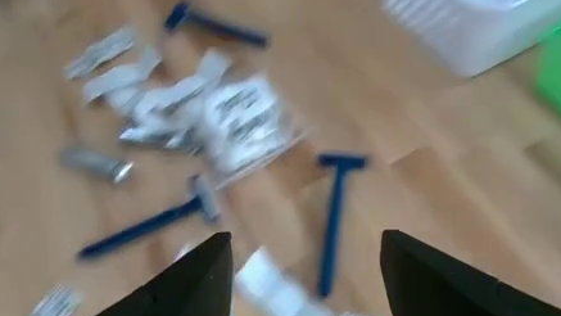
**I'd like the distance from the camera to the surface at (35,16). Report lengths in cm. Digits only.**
49.5

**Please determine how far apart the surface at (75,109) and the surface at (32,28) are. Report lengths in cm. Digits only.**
15.2

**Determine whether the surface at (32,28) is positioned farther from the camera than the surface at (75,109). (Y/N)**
Y.

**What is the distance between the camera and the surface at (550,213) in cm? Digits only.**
30.1

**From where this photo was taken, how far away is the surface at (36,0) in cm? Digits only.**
50.9

